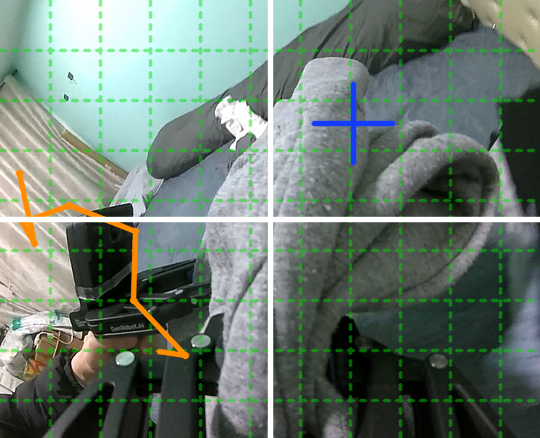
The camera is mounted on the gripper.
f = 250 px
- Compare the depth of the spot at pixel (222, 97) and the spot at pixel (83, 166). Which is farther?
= spot at pixel (83, 166)
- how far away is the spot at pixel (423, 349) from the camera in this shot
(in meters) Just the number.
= 0.24
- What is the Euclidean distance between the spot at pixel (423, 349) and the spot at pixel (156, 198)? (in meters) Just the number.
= 1.58
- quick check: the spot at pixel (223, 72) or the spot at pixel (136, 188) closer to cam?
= spot at pixel (223, 72)
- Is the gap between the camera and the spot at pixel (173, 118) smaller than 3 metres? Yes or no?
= Yes
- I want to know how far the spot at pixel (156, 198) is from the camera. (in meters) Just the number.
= 1.50
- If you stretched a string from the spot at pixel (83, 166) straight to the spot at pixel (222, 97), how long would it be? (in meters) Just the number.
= 1.61
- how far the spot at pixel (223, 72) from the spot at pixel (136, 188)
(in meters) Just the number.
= 1.02
